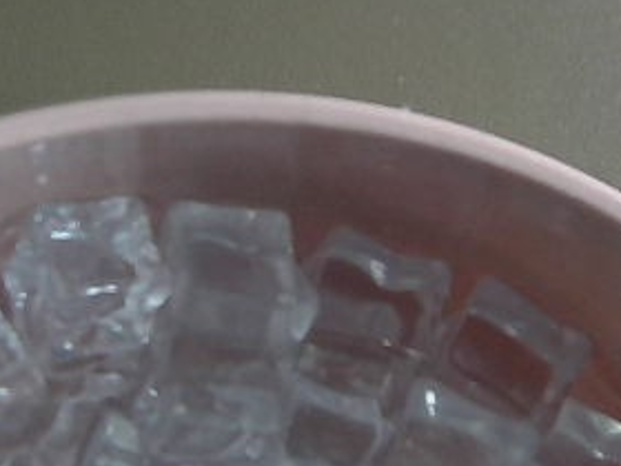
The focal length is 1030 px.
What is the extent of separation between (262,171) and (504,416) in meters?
0.060

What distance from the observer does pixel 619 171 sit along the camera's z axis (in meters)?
0.222

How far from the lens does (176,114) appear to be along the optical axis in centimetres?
12.1

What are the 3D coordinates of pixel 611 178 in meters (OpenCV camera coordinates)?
(0.066, -0.012, 0.222)

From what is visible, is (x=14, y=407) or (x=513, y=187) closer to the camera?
(x=513, y=187)

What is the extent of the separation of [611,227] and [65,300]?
0.279ft

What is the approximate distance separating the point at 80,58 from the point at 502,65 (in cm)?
8.9

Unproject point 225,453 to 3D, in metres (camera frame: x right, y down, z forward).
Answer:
(-0.014, 0.035, 0.170)

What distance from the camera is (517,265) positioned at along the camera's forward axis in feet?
0.545

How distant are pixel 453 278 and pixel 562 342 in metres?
0.022

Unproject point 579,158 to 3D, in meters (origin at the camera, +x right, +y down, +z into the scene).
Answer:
(0.059, -0.016, 0.221)

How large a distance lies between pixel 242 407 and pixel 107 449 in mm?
22

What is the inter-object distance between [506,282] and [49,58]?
4.15 inches

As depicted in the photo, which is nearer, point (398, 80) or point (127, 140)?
point (127, 140)

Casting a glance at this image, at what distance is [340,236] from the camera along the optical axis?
17.8 centimetres

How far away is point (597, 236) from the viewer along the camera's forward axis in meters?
0.134

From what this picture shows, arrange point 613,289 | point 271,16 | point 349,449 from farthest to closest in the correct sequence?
point 271,16 → point 349,449 → point 613,289

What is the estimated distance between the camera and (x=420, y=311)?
0.179m

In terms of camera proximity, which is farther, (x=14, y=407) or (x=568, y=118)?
(x=568, y=118)

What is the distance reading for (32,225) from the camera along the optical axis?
0.521ft

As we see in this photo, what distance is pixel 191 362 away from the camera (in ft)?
0.555

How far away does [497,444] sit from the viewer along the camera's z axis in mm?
171

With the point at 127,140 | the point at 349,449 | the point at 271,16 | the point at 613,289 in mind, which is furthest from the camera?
the point at 271,16
